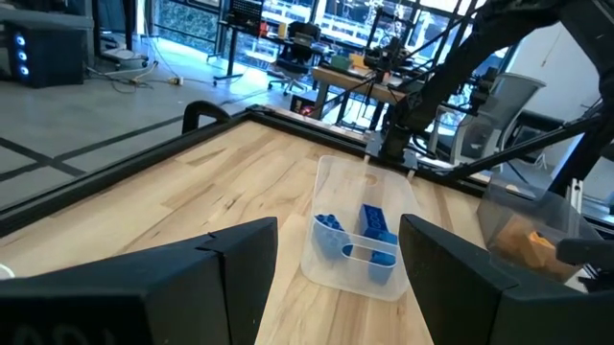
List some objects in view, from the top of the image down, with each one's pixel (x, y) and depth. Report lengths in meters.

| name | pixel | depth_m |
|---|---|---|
| black computer tower | [40, 55] | 2.542 |
| office chair | [294, 62] | 3.592 |
| wooden desk | [326, 78] | 1.946 |
| office chair | [483, 135] | 2.171 |
| wooden desk | [251, 171] | 0.553 |
| clear plastic bin | [347, 194] | 0.565 |
| blue toy brick | [371, 219] | 0.454 |
| clear plastic bin | [521, 224] | 0.474 |
| blue toy brick | [389, 238] | 0.410 |
| blue toy brick | [334, 242] | 0.323 |
| blue toy brick | [380, 272] | 0.338 |

